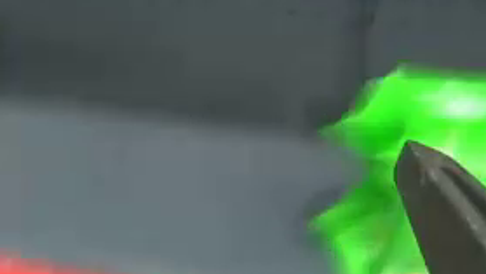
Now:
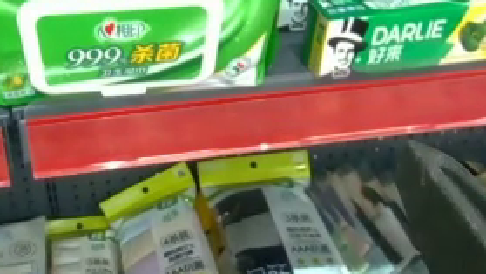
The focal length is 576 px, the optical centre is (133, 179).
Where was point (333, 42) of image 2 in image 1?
out of view
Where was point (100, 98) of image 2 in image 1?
out of view
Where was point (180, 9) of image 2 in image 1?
out of view
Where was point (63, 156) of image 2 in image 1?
out of view
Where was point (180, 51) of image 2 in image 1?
out of view
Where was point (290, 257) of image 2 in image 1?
out of view
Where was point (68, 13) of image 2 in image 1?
out of view
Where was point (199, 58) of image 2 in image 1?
out of view
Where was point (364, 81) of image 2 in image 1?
out of view
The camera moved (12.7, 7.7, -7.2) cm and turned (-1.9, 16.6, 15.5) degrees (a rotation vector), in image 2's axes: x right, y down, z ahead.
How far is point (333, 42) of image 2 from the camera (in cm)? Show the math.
Match in image 1: out of view, so can't triangulate
Depth ≈ 38.9 cm
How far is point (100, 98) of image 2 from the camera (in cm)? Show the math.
Match in image 1: out of view, so can't triangulate
Depth ≈ 37.7 cm
